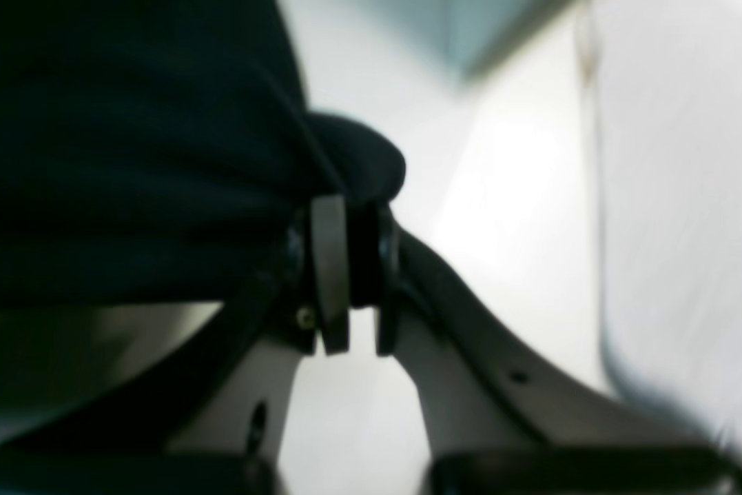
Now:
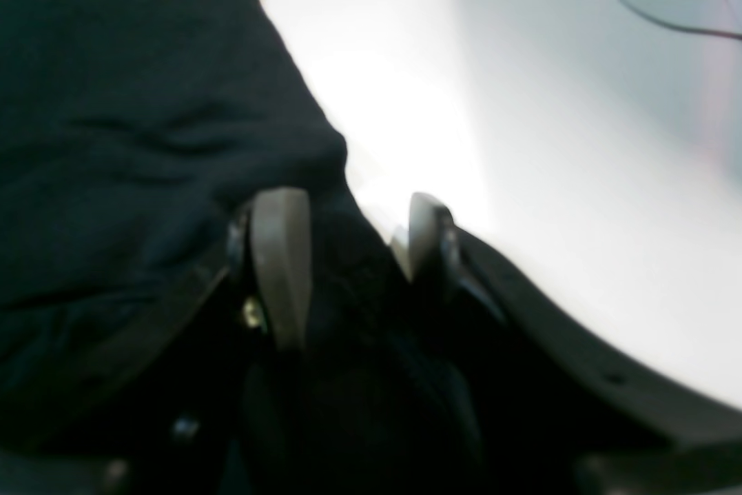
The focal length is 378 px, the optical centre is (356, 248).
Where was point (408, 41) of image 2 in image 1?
out of view
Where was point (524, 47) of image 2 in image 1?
out of view
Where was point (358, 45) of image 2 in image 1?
out of view
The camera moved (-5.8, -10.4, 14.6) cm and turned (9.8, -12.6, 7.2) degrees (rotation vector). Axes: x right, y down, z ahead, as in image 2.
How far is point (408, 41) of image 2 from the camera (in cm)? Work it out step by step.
Match in image 1: out of view, so can't triangulate
Depth by eye ≈ 13.5 cm
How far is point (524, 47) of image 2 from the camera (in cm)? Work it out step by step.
Match in image 1: out of view, so can't triangulate
Depth by eye ≈ 13.8 cm
